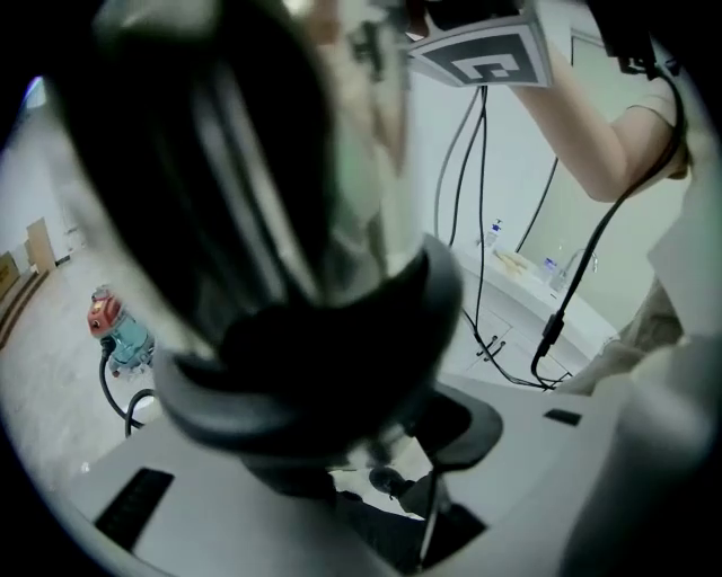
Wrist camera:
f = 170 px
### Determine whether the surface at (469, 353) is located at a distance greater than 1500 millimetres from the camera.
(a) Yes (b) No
b

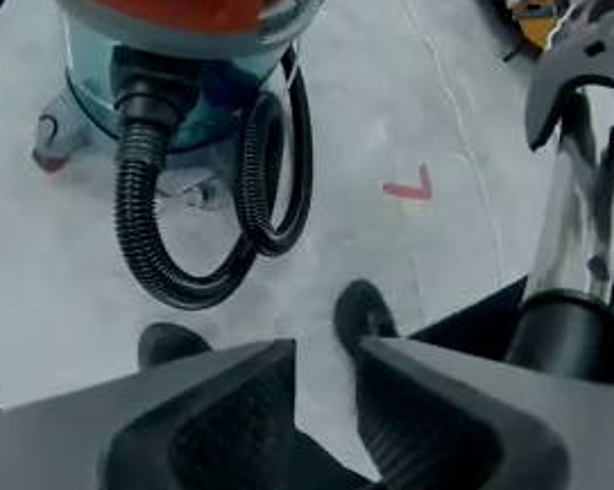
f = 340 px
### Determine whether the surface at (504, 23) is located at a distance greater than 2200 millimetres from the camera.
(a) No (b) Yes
a

